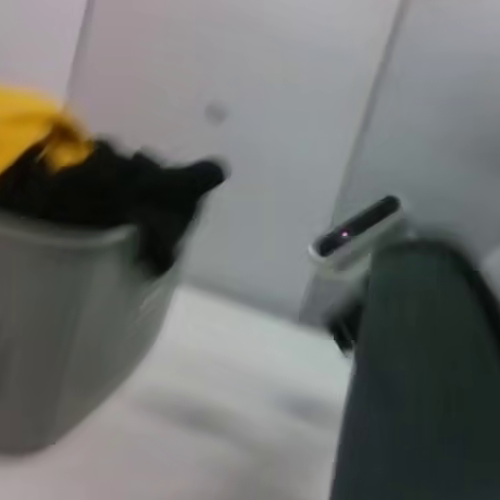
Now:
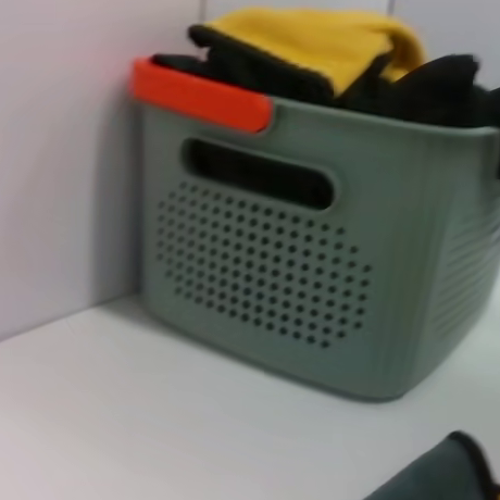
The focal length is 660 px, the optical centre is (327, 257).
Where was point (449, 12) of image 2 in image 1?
[137, 71]
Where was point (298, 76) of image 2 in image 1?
out of view
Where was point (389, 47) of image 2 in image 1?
[44, 135]
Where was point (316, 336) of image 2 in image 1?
out of view
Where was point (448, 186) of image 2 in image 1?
[79, 283]
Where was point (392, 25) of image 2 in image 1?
[52, 112]
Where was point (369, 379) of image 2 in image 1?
[4, 448]
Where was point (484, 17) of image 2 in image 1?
[169, 82]
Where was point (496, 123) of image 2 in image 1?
[136, 220]
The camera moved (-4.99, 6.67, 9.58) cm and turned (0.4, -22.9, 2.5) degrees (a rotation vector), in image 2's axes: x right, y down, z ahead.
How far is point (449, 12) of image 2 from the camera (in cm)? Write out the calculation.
In image 1: (137, 71)
Lens distortion: small
Corrected for the turn = (137, 71) rotated by (-0.4, 22.9, -2.5) degrees = (399, 85)
Disparity in y = 85 - 12 = 73 px
Pixels from centre = 85 - 257 = -172 px
Depth = (focal length * move down - pixels from centre * move ahead) / disparity = (660 * 6.67 - (-172) * 9.58) / 73 = (4402.2 - (-1647.76)) / 73 = 6049.96 / 73 = 82.9 cm
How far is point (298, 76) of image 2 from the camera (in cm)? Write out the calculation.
In image 1: out of view, so can't triangulate
Depth ≈ 42.3 cm
